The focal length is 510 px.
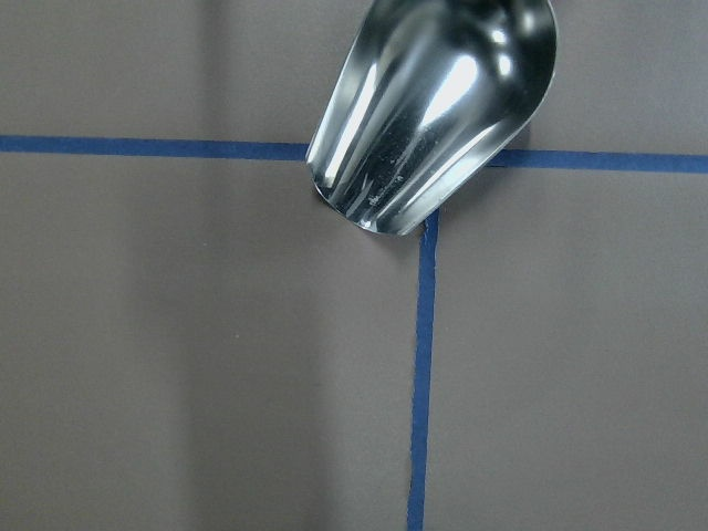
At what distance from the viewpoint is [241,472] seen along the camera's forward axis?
319mm

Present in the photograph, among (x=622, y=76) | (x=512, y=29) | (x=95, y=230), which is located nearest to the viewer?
(x=512, y=29)

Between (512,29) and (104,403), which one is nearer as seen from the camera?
(512,29)

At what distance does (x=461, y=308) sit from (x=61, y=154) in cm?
25.6

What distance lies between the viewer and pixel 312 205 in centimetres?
30.2

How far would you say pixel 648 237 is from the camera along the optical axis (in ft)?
0.967

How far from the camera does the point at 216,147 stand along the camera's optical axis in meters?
0.302

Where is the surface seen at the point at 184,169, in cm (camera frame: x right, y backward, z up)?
(-10.2, -30.4, 5.6)

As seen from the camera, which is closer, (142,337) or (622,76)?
(622,76)

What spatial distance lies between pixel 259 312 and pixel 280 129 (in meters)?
0.109

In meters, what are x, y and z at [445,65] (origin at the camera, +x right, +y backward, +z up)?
(0.048, -0.271, 0.105)

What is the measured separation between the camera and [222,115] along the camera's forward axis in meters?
0.300

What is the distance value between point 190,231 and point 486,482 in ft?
0.772

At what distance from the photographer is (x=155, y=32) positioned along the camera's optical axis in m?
0.297

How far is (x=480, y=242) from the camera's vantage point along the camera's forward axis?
300mm

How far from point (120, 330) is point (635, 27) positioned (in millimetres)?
349

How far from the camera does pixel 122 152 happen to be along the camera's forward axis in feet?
0.997

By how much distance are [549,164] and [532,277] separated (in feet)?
0.216

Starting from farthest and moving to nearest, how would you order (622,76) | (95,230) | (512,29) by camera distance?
(95,230) > (622,76) > (512,29)

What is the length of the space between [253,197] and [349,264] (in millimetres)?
69

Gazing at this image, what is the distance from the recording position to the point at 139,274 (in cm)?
31.1

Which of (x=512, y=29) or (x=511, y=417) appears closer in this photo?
(x=512, y=29)

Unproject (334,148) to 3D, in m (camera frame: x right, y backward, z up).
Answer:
(-0.012, -0.286, 0.064)
